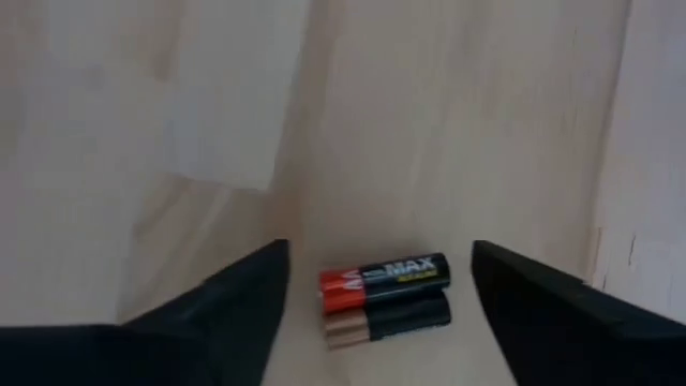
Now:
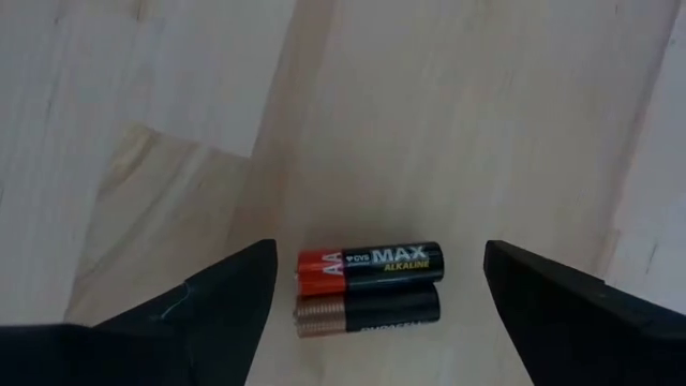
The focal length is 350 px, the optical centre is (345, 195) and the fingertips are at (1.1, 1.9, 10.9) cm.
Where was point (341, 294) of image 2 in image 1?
[361, 306]
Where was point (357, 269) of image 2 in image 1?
[374, 283]
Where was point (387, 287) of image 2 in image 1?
[402, 297]
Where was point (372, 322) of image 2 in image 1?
[392, 329]
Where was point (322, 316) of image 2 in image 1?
[347, 329]
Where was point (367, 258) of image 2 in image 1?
[381, 272]
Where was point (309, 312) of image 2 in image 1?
[335, 326]
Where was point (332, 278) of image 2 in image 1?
[353, 293]
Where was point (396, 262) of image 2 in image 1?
[407, 273]
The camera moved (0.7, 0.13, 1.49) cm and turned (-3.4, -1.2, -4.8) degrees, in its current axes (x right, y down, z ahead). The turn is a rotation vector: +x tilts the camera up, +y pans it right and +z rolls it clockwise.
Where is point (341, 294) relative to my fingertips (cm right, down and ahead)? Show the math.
Same point in image 1: (361, 306)
Lens distortion: small
Without the rotation = (361, 306) rotated by (3.4, 1.2, 4.8) degrees = (360, 285)
Shift in x = 360 - 341 = 19 px
Pixels from centre = 360 - 345 = 15 px
Depth = (focal length * move right - pixels from centre * move ahead) / shift = (350 * 0.7 - 15 * 1.49) / 19 = (245 - 22.35) / 19 = 222.65 / 19 = 11.7 cm
Right of the camera = (x - centre x) * depth / focal length = (341 - 345) * 11.7 / 350 = -0.1 cm
Down from the camera = (y - centre y) * depth / focal length = (294 - 195) * 11.7 / 350 = 3.3 cm
From the fingertips = (right, down, depth) - fingertips = (-0.1, 3.3, 11.7) - (1.1, 1.9, 10.9) = (-1.2, 1.4, 0.8) cm
Would closing now pinch that exact spot? maybe
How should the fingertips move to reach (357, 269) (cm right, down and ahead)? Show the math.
Same point in image 1: (374, 283)
Lens distortion: small
Without the rotation = (374, 283) rotated by (3.4, 1.2, 4.8) degrees = (374, 264)
Shift in x = 374 - 357 = 17 px
Pixels from centre = 374 - 345 = 29 px
Depth = (focal length * move right - pixels from centre * move ahead) / shift = (350 * 0.7 - 29 * 1.49) / 17 = (245 - 43.21) / 17 = 201.79 / 17 = 11.9 cm
Right of the camera = (x - centre x) * depth / focal length = (357 - 345) * 11.9 / 350 = 0.4 cm
Down from the camera = (y - centre y) * depth / focal length = (269 - 195) * 11.9 / 350 = 2.5 cm
From the fingertips = (right, down, depth) - fingertips = (0.4, 2.5, 11.9) - (1.1, 1.9, 10.9) = (-0.7, 0.6, 1.0) cm
Would closing now pinch that exact spot? maybe
